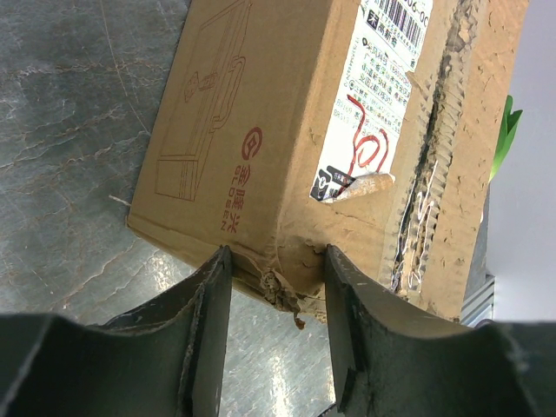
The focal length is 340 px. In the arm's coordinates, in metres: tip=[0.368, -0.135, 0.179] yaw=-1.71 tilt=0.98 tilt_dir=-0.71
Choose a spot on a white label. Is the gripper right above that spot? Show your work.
White label: at (361, 138)
Where the gripper would land: (278, 253)
Error right in the picture ≈ 0.034 m
Error up in the picture ≈ 0.050 m
Picture right, in the arm's axes = (cos(yaw), sin(yaw)) = (cos(-1.71), sin(-1.71)) = (-0.139, -0.990)
Picture up, in the arm's axes = (-sin(yaw), cos(yaw)) = (0.990, -0.139)
Move = error right × picture right + error up × picture up = 0.034 × (-0.139, -0.990) + 0.050 × (0.990, -0.139) = (0.045, -0.041) m
Goal = tip + move = (0.368, -0.135) + (0.045, -0.041) = (0.413, -0.176) m
Distance to move = √(0.045² + (-0.041)²) = 0.061 m
Lined up (within 0.02 m)? 0.061 ≥ 0.02, so no
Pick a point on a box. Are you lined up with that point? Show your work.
Box: at (296, 99)
Where the gripper would land: (278, 253)
Error right in the picture ≈ 0.000 m
Error up in the picture ≈ 0.064 m
Picture right, in the arm's axes = (cos(yaw), sin(yaw)) = (cos(-1.71), sin(-1.71)) = (-0.139, -0.990)
Picture up, in the arm's axes = (-sin(yaw), cos(yaw)) = (0.990, -0.139)
Move = error right × picture right + error up × picture up = 0.000 × (-0.139, -0.990) + 0.064 × (0.990, -0.139) = (0.063, -0.009) m
Goal = tip + move = (0.368, -0.135) + (0.063, -0.009) = (0.431, -0.144) m
Distance to move = √(0.063² + (-0.009)²) = 0.064 m
Lined up (within 0.02 m)? 0.064 ≥ 0.02, so no
